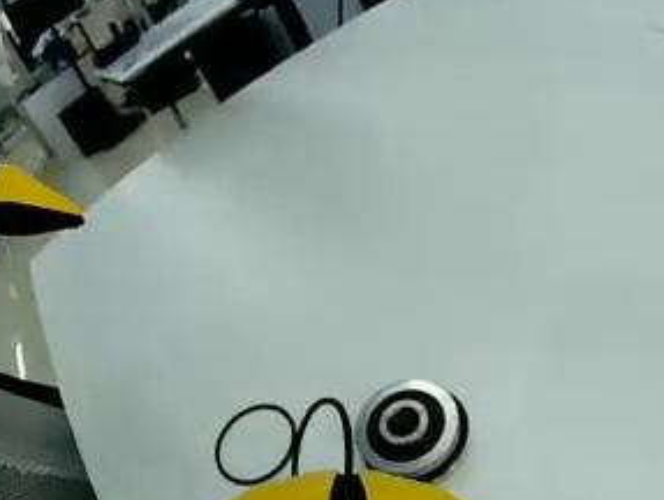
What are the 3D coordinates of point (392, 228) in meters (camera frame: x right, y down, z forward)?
(0.037, -0.013, 0.298)

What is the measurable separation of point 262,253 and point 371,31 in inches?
16.59

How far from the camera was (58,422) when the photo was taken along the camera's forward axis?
0.292 metres

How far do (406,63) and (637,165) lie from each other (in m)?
0.295

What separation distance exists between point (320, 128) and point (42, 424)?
0.339m

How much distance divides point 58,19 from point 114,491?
341.4 cm

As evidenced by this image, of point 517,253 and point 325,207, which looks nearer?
point 517,253

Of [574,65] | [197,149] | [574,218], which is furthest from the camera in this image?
[197,149]

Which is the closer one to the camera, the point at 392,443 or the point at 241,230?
the point at 392,443

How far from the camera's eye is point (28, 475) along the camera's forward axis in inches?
9.00

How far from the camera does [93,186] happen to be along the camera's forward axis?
2615mm

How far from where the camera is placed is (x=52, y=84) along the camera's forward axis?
2831 mm

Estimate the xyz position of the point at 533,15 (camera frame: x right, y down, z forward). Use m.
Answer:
(0.226, -0.263, 0.472)

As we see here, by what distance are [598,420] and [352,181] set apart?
0.239 meters

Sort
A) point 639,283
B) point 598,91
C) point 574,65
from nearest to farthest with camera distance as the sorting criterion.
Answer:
1. point 639,283
2. point 598,91
3. point 574,65

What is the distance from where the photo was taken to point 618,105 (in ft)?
0.980

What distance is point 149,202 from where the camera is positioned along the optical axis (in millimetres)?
468

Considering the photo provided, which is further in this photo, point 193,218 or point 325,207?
point 193,218

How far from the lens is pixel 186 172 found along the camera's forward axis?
0.486 meters

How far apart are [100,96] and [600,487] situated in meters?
3.494

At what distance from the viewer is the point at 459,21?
0.530m

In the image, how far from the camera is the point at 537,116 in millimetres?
326

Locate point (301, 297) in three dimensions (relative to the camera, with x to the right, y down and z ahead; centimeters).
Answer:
(-1.8, 2.8, 28.4)
